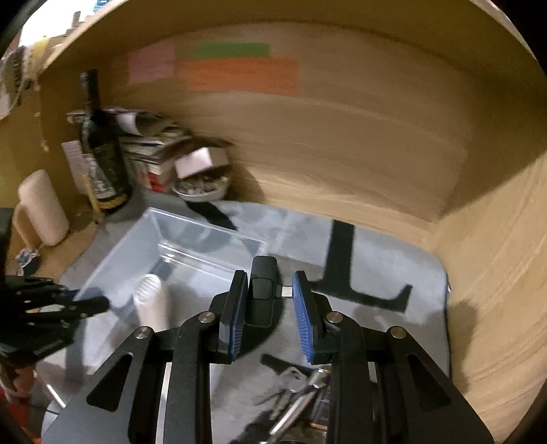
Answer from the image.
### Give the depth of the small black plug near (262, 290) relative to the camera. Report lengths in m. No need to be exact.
about 0.11 meters

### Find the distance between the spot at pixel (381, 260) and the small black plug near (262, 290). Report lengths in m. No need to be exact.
about 0.26 meters

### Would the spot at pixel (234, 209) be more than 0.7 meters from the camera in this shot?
no

